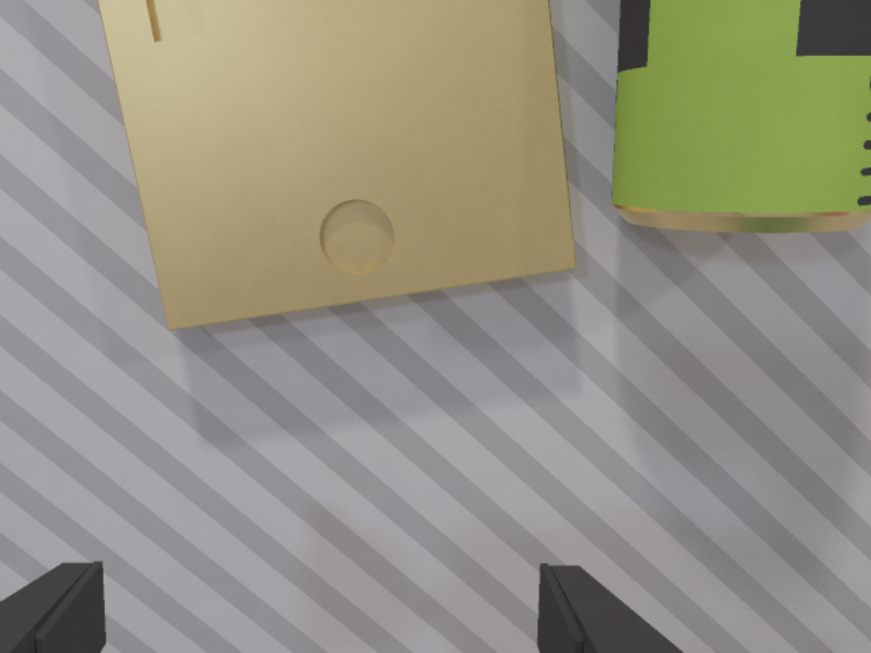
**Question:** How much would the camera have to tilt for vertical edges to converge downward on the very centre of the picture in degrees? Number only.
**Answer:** 13

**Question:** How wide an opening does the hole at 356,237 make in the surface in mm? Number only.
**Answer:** 21

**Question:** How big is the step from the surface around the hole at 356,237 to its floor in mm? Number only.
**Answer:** 4

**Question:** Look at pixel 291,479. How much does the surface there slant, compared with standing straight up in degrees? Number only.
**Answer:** 90

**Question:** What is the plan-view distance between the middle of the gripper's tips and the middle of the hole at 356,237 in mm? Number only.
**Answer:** 59

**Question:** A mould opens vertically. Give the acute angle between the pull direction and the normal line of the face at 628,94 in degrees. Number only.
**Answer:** 84

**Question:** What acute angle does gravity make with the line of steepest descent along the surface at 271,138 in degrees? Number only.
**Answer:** 90

